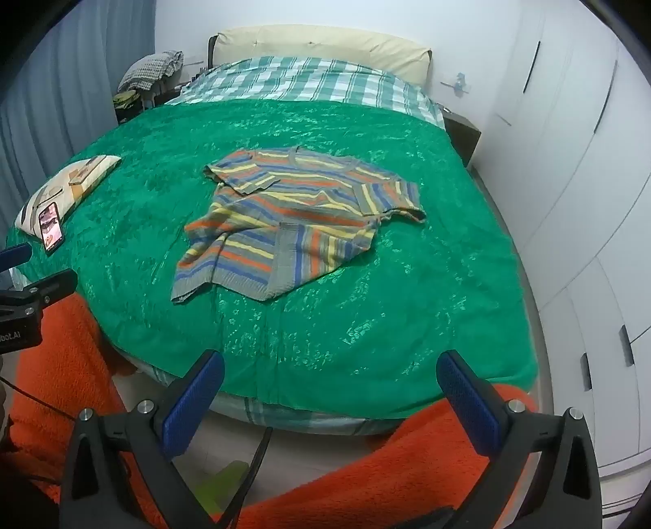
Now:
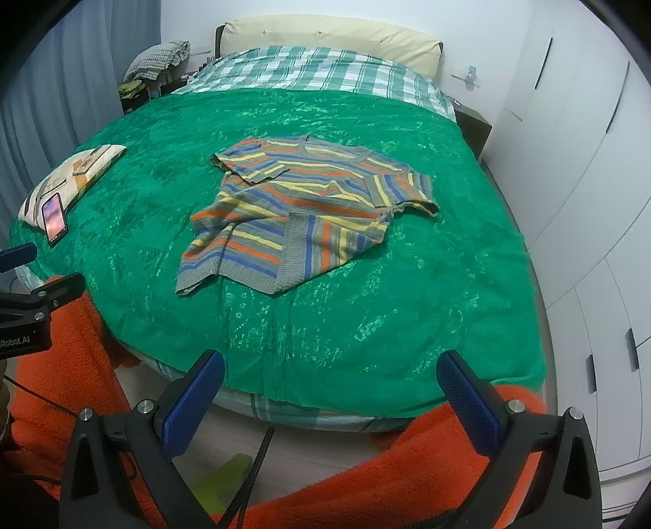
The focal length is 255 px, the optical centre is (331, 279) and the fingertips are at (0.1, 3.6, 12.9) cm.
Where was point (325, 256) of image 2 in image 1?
[314, 264]
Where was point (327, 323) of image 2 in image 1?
[317, 328]
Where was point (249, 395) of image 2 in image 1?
[243, 399]
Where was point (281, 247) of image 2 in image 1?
[272, 256]
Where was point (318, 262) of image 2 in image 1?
[308, 269]
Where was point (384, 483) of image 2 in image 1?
[375, 481]
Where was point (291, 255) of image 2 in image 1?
[282, 263]
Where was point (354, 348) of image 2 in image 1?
[344, 351]
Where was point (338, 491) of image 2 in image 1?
[330, 489]
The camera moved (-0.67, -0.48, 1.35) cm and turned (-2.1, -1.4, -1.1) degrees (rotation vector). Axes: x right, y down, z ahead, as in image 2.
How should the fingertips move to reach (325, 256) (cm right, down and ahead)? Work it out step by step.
Match in image 1: (314, 264)
Lens distortion: small
With the camera's turn undone = (314, 264) rotated by (2.1, 1.4, 1.1) degrees = (321, 254)
Shift in x = 321 - 325 = -4 px, too small to triangulate
Depth ≈ 37.4 cm
Right of the camera = (x - centre x) * depth / focal length = (325 - 331) * 37.4 / 255 = -0.9 cm
Down from the camera = (y - centre y) * depth / focal length = (256 - 279) * 37.4 / 255 = -3.4 cm
From the fingertips = (right, down, depth) - fingertips = (-0.9, -3.4, 37.4) - (0.1, 3.6, 12.9) = (-1.0, -7.0, 24.5) cm
Is that point where the fingertips would close? no
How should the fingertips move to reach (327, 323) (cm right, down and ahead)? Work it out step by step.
Match in image 1: (317, 328)
Lens distortion: small
With the camera's turn undone = (317, 328) rotated by (2.1, 1.4, 1.1) degrees = (322, 318)
Shift in x = 322 - 327 = -5 px, too small to triangulate
Depth ≈ 33.2 cm
Right of the camera = (x - centre x) * depth / focal length = (327 - 331) * 33.2 / 255 = -0.5 cm
Down from the camera = (y - centre y) * depth / focal length = (323 - 279) * 33.2 / 255 = 5.7 cm
From the fingertips = (right, down, depth) - fingertips = (-0.5, 5.7, 33.2) - (0.1, 3.6, 12.9) = (-0.6, 2.1, 20.3) cm
Is that point where the fingertips would close? no
